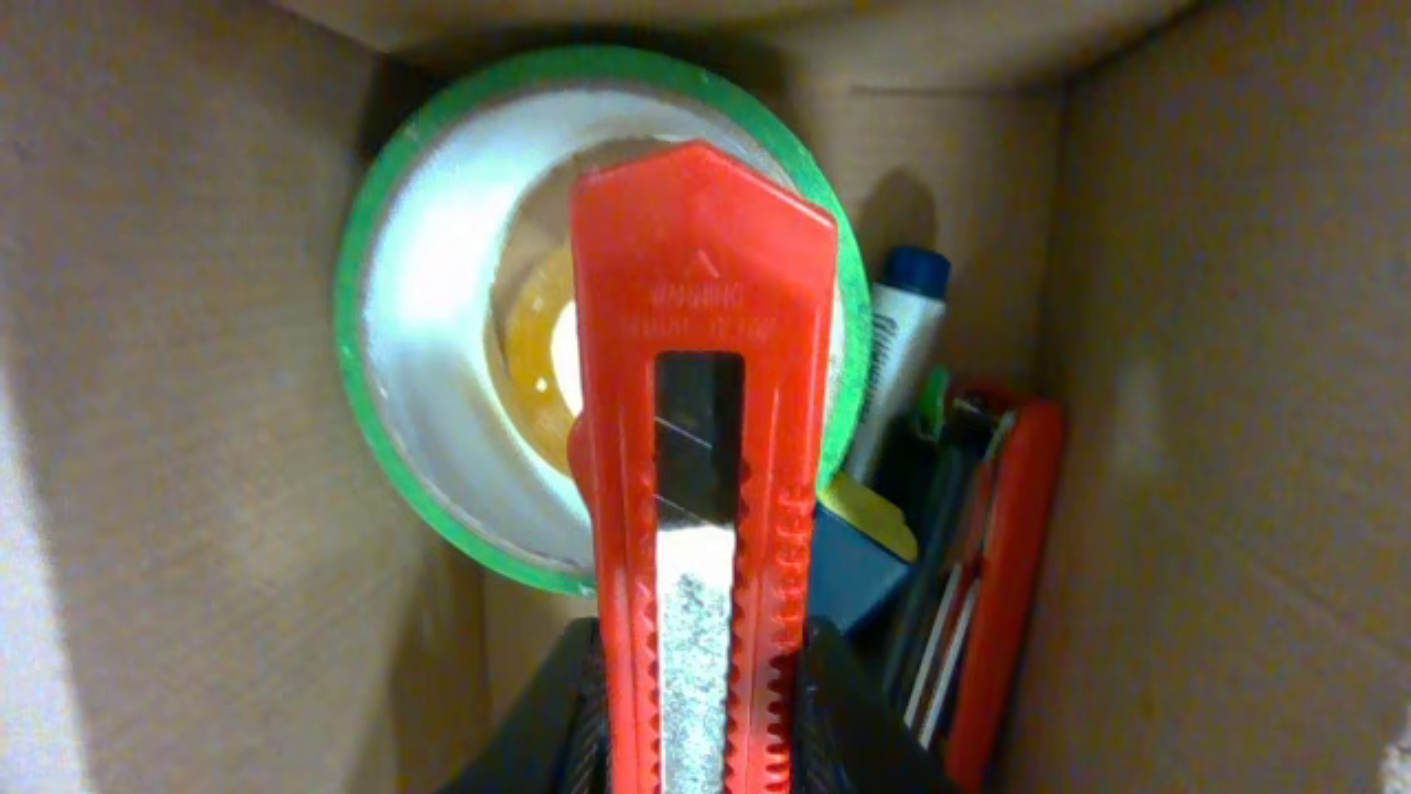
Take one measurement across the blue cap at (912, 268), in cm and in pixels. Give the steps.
Physical size ≈ 1.2 cm
Edge pixels: (886, 261), (946, 278)
Size in pixels = √((946 - 886)² + (278 - 261)²) = 62 px
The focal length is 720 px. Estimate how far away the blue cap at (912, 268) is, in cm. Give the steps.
Distance from the camera = focal length × physical size / size in pixels = 720 × 1.2 / 62 = 13.9 cm
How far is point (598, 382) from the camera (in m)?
0.067
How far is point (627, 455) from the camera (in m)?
0.069
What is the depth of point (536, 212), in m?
0.149
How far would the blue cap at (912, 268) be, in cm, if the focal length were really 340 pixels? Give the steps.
Distance from the camera = focal length × physical size / size in pixels = 340 × 1.2 / 62 = 6.6 cm
